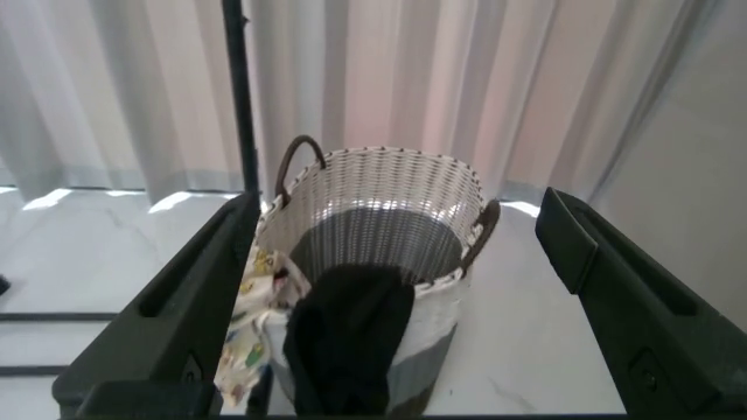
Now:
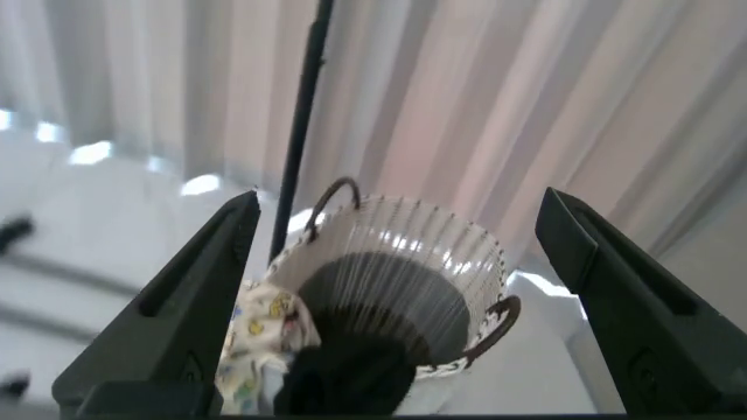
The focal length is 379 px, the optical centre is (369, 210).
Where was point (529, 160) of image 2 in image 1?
[482, 88]
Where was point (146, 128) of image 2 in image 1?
[96, 160]
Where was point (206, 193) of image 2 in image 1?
[177, 205]
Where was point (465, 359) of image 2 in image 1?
[459, 270]
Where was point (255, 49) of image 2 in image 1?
[181, 48]
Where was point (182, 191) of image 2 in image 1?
[151, 211]
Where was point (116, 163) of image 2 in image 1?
[75, 203]
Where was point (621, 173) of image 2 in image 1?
[572, 77]
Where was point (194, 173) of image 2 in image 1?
[160, 194]
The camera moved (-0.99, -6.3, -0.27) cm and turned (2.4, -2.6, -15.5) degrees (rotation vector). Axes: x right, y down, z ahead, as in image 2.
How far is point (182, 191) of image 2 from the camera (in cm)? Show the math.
In image 1: (151, 211)
Lens distortion: small
With the camera's turn undone = (151, 211) rotated by (-2.4, 2.6, 15.5) degrees = (179, 172)
Shift in y = 172 - 191 = -19 px
Pixels from centre = 172 - 210 = -38 px
Depth = (focal length * move down - pixels from centre * move ahead) / shift = (379 * (-6.3) - (-38) * (-0.27)) / (-19) = (-2387.7 - 10.26) / (-19) = -2397.96 / (-19) = 126.2 cm
